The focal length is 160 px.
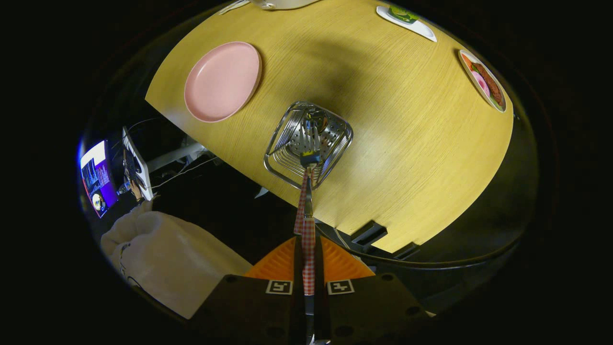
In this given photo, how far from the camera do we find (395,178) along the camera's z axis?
0.862ft

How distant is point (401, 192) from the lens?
27.3cm

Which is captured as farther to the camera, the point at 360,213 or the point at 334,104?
the point at 360,213

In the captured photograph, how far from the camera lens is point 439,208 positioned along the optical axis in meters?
0.276

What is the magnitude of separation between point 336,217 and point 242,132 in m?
0.280

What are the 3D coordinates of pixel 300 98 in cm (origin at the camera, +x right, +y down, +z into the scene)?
(-1.7, -15.2, 22.7)

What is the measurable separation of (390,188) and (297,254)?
238 mm

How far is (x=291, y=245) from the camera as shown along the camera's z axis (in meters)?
0.124

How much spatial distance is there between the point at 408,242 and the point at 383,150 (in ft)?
1.057

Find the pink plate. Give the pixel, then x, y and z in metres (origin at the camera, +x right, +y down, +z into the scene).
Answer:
[223, 81], at (-0.172, -0.221, 0.215)

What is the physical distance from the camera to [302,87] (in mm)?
217

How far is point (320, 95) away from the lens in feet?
0.723

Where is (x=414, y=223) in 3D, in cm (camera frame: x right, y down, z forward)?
(25.6, 12.6, 31.0)

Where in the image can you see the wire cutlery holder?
[288, 158]

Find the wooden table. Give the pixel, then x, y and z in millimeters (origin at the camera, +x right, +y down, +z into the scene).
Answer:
(407, 143), at (166, -69, 227)

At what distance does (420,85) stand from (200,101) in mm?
433

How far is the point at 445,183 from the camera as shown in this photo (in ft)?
0.792

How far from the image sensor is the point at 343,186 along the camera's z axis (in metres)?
0.292

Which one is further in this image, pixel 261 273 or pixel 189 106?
pixel 189 106

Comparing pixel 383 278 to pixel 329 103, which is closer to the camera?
pixel 383 278

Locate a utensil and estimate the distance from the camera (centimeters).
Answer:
(306, 211), 14.5 centimeters

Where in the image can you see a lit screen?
(98, 177)
